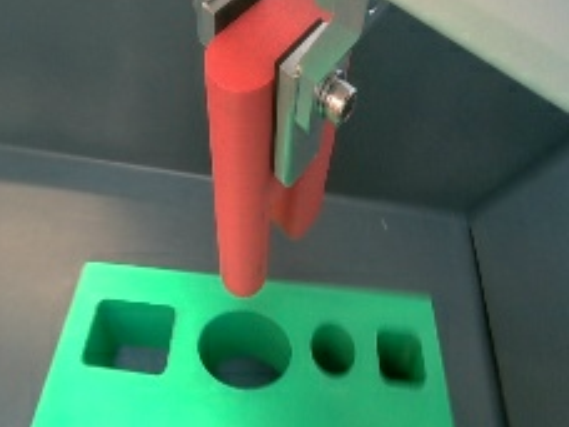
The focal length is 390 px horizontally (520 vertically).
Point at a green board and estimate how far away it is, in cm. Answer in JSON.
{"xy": [150, 395], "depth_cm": 21.9}
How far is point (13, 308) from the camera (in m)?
0.305
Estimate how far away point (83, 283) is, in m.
0.257
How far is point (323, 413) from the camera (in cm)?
21.2
